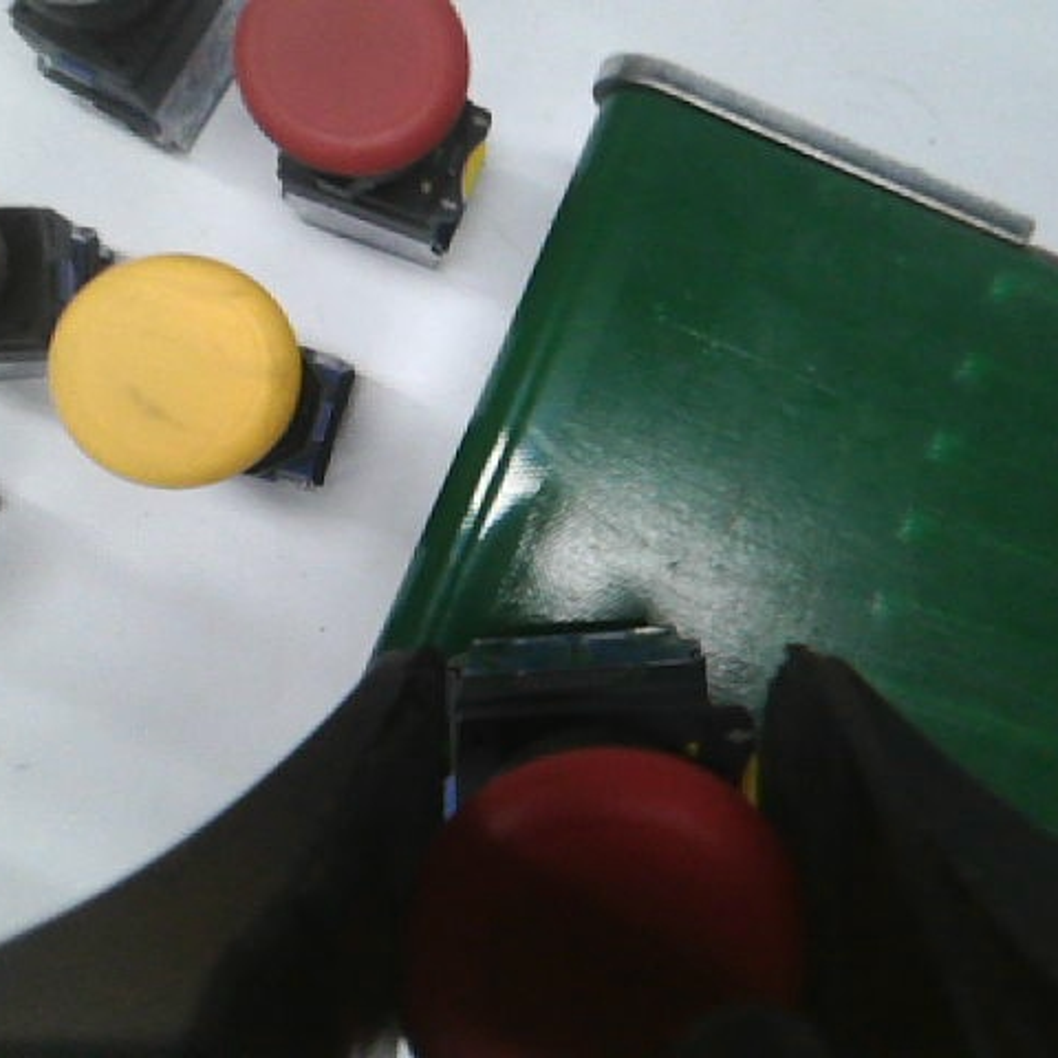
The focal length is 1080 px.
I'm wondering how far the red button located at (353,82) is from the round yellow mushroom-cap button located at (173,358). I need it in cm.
Roughly 5.3 cm in a straight line.

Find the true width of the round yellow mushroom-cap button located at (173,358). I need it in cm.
It measures about 3.8 cm.

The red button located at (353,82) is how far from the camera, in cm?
It's roughly 17.7 cm from the lens.

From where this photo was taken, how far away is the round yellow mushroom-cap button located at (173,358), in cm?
About 17.1 cm from the camera.

